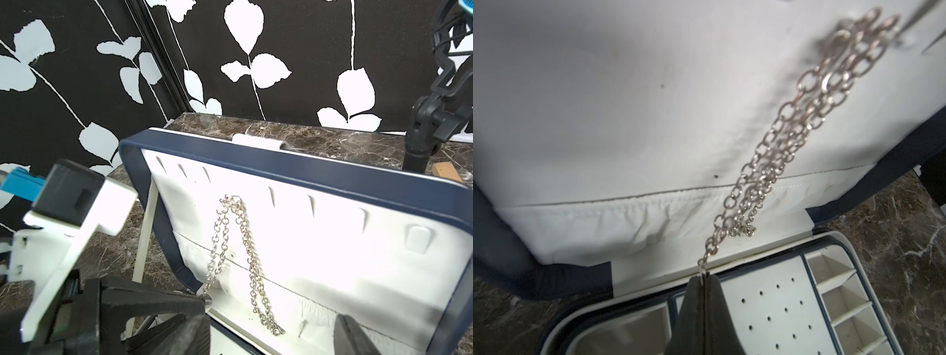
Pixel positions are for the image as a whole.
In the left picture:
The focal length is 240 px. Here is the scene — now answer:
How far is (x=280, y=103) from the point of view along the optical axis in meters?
0.583

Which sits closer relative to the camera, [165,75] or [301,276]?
[301,276]

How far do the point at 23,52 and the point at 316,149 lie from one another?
1.981 feet

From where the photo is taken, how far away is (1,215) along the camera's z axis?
0.557 metres

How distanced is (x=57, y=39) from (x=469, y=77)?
0.712m

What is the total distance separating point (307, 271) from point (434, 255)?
0.084 metres

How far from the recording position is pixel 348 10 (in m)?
0.385

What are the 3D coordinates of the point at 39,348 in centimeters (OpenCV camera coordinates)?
(-10.0, 8.3, 13.5)

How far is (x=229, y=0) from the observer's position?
19.97 inches

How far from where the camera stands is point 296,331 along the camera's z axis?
0.196 metres

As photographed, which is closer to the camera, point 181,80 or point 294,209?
point 294,209

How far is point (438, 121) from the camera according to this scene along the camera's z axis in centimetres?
15.2

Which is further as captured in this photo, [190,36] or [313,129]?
[190,36]

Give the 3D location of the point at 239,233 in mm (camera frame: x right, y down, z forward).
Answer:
(3, 43, 193)

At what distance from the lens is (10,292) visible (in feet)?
1.523

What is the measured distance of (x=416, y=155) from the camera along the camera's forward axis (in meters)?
0.177

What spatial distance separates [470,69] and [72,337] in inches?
11.43
